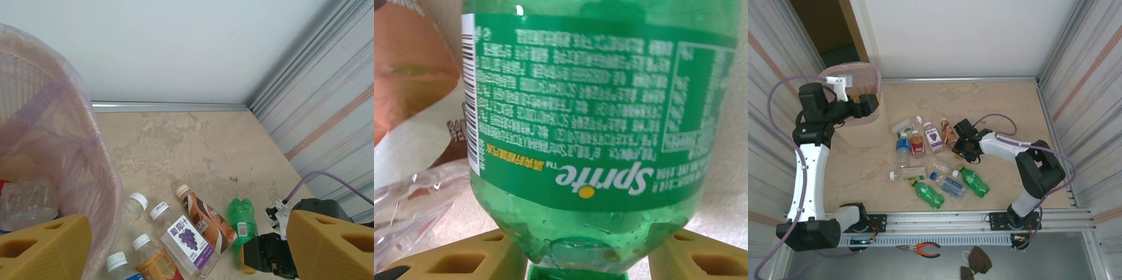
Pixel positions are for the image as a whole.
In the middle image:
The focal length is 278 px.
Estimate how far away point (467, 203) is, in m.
0.140
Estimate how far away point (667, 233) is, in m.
0.061
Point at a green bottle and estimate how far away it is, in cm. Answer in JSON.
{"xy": [596, 110], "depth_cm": 4.6}
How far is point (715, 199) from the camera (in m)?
0.101
